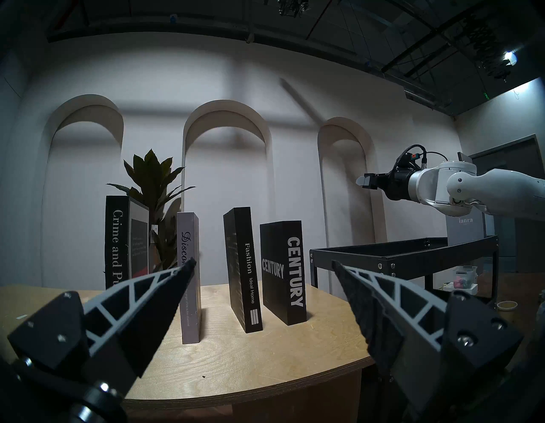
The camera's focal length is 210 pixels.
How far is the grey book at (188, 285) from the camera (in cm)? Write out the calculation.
Physical span ≈ 23.8 cm
Opposite edges: (187, 212), (190, 343)
Span in the image = √((190 - 187)² + (343 - 212)²) = 131 px
Depth = focal length · physical span / span in the image = 210 · 23.8 / 131 = 38.2 cm
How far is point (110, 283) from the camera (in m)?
0.313
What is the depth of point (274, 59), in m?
2.082
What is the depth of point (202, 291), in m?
0.707
